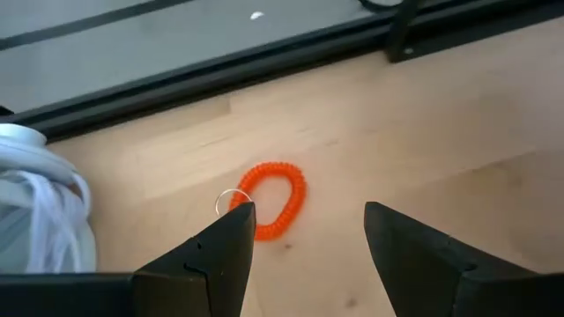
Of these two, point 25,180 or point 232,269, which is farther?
point 25,180

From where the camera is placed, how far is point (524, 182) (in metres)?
0.189

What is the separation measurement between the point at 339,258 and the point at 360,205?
0.121 ft

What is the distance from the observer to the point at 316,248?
18.2 cm

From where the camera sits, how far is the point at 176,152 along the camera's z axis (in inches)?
8.07

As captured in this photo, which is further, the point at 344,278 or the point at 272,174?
the point at 272,174

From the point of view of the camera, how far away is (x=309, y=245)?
183 millimetres

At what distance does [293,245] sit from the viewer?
18.3cm

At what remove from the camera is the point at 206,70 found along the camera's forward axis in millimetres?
210

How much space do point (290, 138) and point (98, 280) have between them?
6.88 inches

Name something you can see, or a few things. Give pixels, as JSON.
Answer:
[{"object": "orange coil ring", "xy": [280, 195]}, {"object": "white cable coil", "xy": [35, 221]}]

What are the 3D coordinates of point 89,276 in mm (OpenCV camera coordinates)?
(-24, 14, 35)

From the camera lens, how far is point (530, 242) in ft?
0.585

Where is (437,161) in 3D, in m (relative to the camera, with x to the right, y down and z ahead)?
(0.106, 0.000, 0.196)

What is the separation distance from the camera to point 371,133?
203 mm

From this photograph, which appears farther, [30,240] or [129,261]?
[129,261]

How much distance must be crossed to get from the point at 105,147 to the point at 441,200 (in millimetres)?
239

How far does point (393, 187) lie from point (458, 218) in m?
0.045
